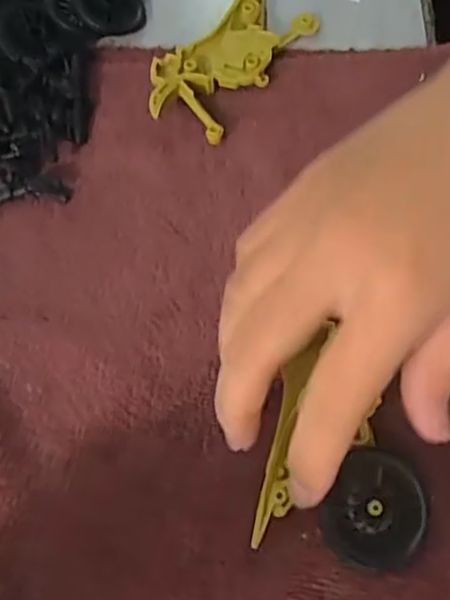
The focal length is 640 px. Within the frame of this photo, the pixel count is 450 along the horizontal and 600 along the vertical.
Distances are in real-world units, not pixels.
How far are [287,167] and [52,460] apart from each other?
15.5 cm

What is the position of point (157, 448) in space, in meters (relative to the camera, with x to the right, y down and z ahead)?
(-0.025, 0.054, 0.253)

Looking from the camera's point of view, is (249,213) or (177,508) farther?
(249,213)

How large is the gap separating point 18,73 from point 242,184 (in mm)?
125

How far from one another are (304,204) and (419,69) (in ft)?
0.478

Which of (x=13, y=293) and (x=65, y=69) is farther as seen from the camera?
(x=65, y=69)

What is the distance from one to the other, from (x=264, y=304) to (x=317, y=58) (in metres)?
0.172

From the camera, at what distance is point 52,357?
27.1 centimetres

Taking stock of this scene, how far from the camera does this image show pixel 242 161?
0.292 meters

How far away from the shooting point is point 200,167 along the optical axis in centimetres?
29.4

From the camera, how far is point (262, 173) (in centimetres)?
28.8

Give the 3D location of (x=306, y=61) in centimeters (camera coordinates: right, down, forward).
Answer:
(4.1, -12.0, 30.3)

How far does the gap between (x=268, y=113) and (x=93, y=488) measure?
0.588 feet

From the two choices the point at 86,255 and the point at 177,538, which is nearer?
the point at 177,538

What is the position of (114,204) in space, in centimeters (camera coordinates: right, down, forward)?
(-5.0, -4.5, 29.3)

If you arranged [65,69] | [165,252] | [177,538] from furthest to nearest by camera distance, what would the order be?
[65,69] > [165,252] > [177,538]

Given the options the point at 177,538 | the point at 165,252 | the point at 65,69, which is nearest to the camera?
the point at 177,538

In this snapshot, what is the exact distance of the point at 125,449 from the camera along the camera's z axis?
254 millimetres

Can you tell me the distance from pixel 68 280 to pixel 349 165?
5.74 inches

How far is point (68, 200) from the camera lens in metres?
0.299

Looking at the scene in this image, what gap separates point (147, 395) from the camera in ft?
0.851

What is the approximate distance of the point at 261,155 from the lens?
292 mm

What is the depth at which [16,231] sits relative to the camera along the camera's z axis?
0.298 meters
